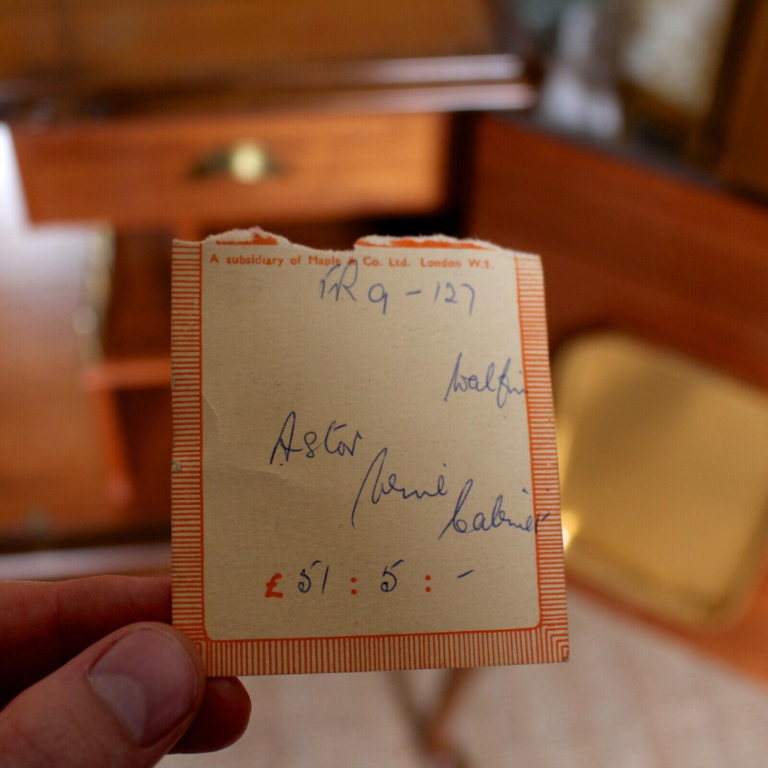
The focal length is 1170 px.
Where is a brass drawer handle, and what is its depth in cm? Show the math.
Location: (237, 163)
Edge pixels: (192, 167), (274, 161)
Size in pixels = √((274 - 192)² + (167 - 161)²) = 82 px
Actual size ≈ 7.7 cm
Depth = focal length · actual size / size in pixels = 1170 · 7.7 / 82 = 109.9 cm
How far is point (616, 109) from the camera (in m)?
1.084
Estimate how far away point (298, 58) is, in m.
1.044
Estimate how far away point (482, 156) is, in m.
1.082
